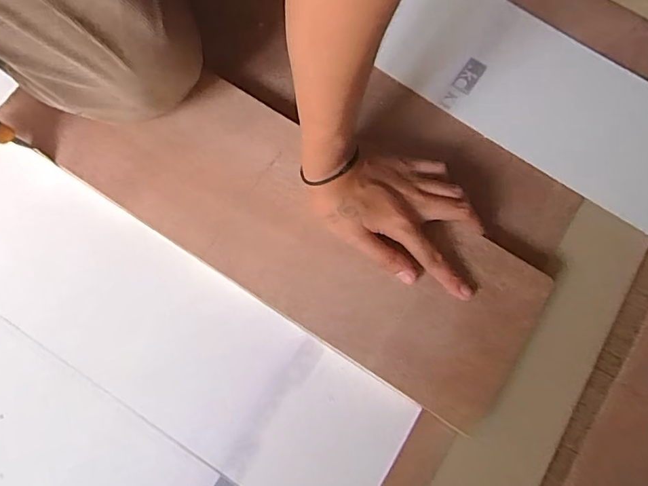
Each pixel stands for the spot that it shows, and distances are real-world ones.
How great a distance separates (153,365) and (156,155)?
0.18 metres

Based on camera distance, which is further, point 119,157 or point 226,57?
point 226,57

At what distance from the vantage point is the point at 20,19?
1.061ft

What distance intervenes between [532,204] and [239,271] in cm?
26.4

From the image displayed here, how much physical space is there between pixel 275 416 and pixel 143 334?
13.0cm

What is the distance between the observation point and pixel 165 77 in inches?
14.41

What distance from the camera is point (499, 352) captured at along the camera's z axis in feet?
1.28

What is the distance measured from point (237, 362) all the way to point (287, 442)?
0.244ft

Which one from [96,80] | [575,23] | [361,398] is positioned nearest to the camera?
[96,80]

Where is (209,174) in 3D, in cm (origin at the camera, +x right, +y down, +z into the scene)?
(-10.0, -6.0, 42.3)

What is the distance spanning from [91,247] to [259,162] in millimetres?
162

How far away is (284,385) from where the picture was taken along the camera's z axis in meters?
0.39

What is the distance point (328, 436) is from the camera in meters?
0.39

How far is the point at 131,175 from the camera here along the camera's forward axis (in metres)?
0.41

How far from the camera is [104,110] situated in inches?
14.87

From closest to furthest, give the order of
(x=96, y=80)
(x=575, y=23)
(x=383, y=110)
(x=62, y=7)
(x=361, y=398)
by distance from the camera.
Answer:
(x=62, y=7) < (x=96, y=80) < (x=361, y=398) < (x=383, y=110) < (x=575, y=23)

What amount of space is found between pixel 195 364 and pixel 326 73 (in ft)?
0.84

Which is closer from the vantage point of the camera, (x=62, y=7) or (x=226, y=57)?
(x=62, y=7)

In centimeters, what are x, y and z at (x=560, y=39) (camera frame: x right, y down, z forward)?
(24.8, -21.3, 51.6)

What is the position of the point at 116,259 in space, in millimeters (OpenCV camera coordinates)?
(-180, 15, 418)

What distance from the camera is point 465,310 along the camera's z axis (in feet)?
1.31

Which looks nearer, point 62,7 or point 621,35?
point 62,7

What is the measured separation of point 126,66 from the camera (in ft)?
1.14
